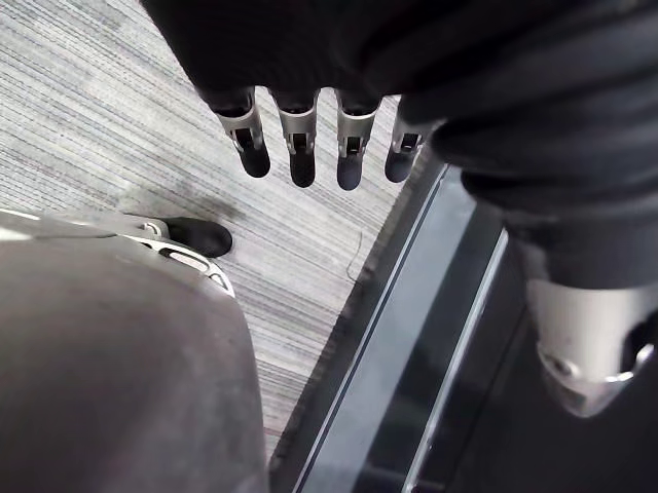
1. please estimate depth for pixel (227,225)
Pixel (227,225) sits about 57.9 centimetres away.
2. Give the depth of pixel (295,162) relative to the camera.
16.5 centimetres or so.
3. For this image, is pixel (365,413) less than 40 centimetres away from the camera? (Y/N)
N
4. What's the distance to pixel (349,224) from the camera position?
It's roughly 67.3 centimetres from the lens.
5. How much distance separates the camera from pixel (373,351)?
55.5 centimetres or so.
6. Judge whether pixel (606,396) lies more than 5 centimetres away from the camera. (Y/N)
Y
